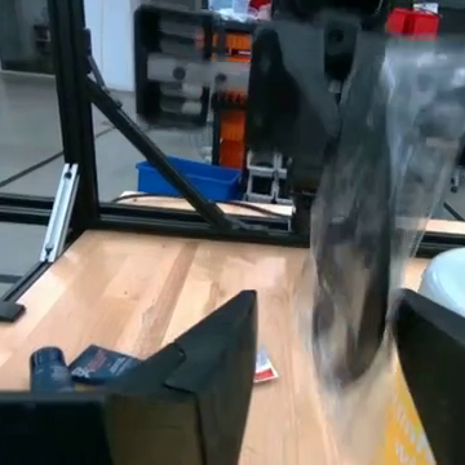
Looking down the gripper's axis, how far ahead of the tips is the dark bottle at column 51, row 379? Looks like 196 millimetres.
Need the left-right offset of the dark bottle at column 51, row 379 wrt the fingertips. It comes to 212 millimetres left.
